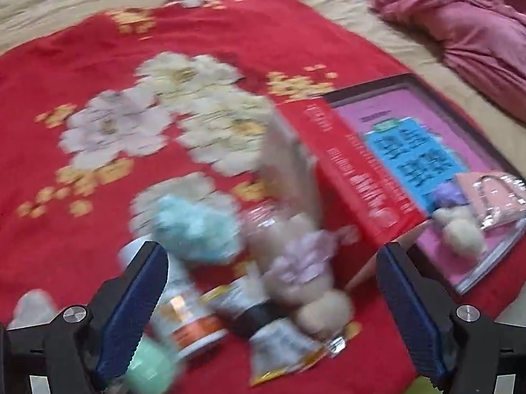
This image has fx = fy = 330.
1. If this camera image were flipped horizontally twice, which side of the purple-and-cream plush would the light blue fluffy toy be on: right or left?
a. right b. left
b
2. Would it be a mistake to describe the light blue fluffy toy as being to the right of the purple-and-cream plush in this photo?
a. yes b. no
a
